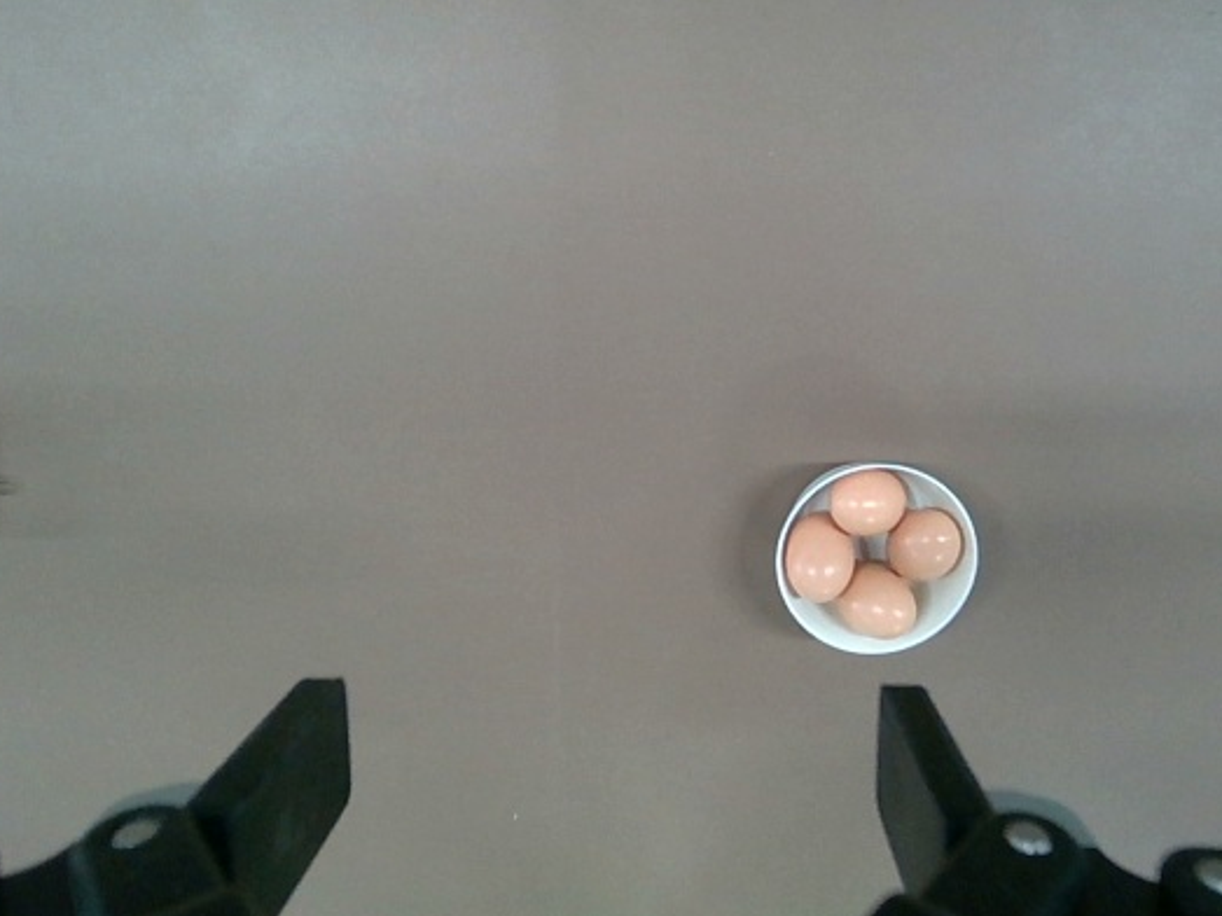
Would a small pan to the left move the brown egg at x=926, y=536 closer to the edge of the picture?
yes
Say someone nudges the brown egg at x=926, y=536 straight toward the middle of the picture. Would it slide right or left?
left
